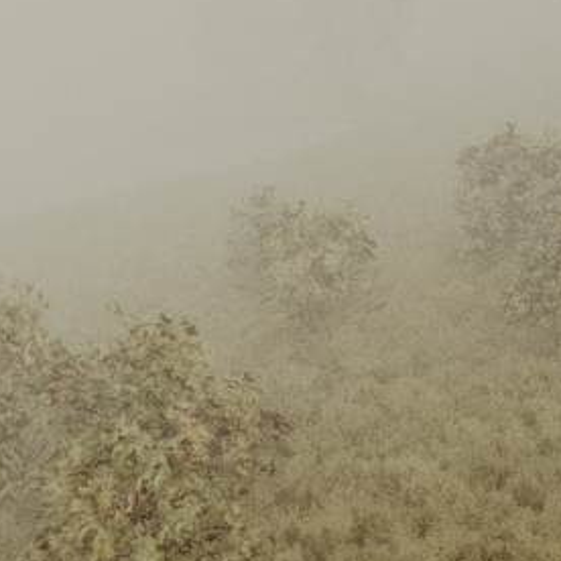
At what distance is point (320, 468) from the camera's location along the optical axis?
8.75 metres

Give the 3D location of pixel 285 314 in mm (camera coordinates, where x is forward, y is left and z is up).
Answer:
(14084, -60, -674)

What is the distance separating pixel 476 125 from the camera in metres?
29.2

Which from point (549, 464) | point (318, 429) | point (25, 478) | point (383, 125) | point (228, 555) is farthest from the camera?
point (383, 125)

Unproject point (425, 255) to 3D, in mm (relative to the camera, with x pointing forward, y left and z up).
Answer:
(15416, -3311, 646)

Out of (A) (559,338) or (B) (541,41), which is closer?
(A) (559,338)

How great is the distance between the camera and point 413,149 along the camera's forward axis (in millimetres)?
27540

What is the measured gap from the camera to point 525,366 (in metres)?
10.3

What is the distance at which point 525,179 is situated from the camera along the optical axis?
14.1 meters

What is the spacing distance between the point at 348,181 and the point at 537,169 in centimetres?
1039

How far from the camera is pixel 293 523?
26.5 feet

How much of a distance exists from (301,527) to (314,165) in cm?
2224

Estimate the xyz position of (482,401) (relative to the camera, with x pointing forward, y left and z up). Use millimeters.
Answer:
(9372, -2754, -1635)

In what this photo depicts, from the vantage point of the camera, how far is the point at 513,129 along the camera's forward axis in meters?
13.2

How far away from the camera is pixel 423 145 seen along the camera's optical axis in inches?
1070

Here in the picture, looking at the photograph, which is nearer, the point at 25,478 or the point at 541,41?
the point at 25,478

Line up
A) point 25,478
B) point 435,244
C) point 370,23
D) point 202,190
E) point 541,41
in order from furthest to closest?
point 541,41 → point 370,23 → point 202,190 → point 435,244 → point 25,478

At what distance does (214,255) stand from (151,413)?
34.2ft

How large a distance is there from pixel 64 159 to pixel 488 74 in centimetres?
3270

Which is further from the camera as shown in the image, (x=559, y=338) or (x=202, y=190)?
(x=202, y=190)
